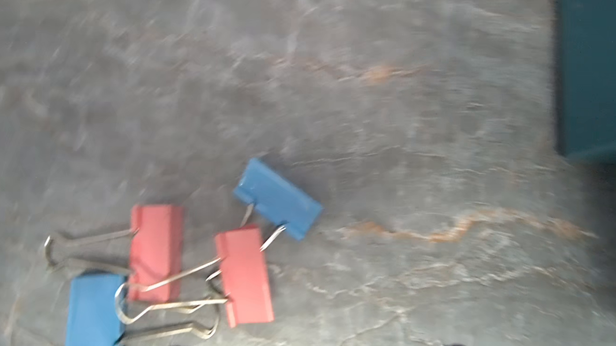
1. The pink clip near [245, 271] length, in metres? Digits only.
0.051
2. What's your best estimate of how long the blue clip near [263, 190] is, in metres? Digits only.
0.051
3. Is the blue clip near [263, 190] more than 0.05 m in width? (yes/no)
No.
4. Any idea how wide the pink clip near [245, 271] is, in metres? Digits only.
0.027
